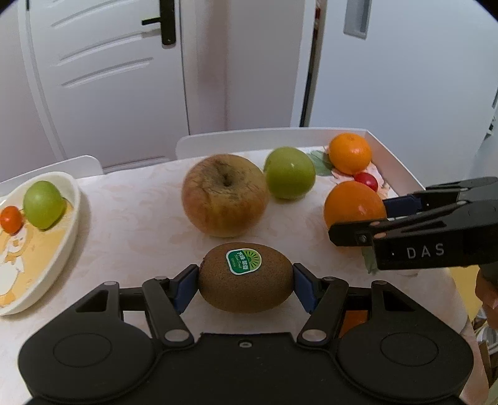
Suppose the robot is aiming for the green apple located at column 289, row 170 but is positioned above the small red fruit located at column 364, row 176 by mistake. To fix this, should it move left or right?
left
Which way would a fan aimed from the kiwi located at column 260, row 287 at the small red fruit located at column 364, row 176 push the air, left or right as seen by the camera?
right
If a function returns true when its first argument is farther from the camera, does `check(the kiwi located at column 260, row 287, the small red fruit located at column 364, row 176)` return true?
no
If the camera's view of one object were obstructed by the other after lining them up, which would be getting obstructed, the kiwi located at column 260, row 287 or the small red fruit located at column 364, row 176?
the small red fruit
